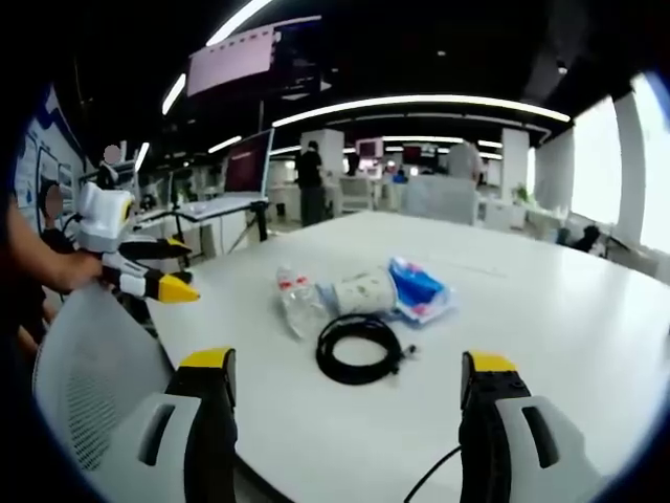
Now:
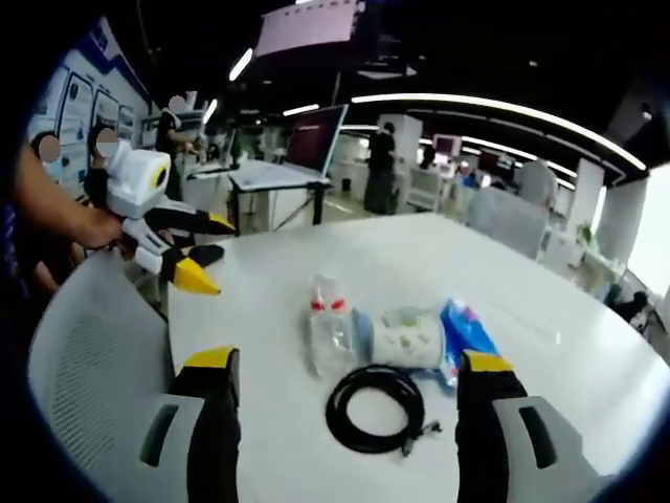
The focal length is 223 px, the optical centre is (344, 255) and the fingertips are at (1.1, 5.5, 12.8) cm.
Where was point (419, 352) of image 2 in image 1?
[375, 293]
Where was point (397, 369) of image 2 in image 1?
[364, 315]
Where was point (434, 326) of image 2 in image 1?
[382, 273]
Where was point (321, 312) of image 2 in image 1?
[289, 289]
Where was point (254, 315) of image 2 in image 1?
[233, 312]
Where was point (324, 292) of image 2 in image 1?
[287, 276]
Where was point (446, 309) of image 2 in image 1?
[391, 265]
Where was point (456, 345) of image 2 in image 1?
[408, 290]
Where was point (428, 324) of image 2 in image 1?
[377, 272]
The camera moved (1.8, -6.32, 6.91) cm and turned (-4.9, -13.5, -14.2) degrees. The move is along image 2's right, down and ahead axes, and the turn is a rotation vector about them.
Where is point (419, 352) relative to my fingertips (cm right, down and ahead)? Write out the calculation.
Same point in image 1: (375, 293)
Lens distortion: too large to triangulate
Depth ≈ 22.1 cm
Right of the camera ≈ 8.3 cm
Down from the camera ≈ 10.8 cm
From the fingertips = (right, down, depth) − fingertips = (8.3, 10.8, 22.1) − (1.1, 5.5, 12.8) = (7.2, 5.3, 9.3) cm
Would the fingertips close on that exact spot? no
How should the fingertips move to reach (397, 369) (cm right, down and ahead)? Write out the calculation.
Same point in image 1: (364, 315)
Lens distortion: too large to triangulate
Depth ≈ 23.5 cm
Right of the camera ≈ 6.3 cm
Down from the camera ≈ 13.5 cm
From the fingertips = (right, down, depth) − fingertips = (6.3, 13.5, 23.5) − (1.1, 5.5, 12.8) = (5.2, 8.0, 10.7) cm
Would the fingertips close on that exact spot? no
